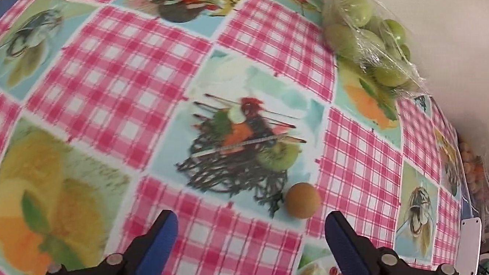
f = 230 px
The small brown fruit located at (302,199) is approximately 3 cm in width.
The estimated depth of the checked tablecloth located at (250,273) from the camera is 14 cm.
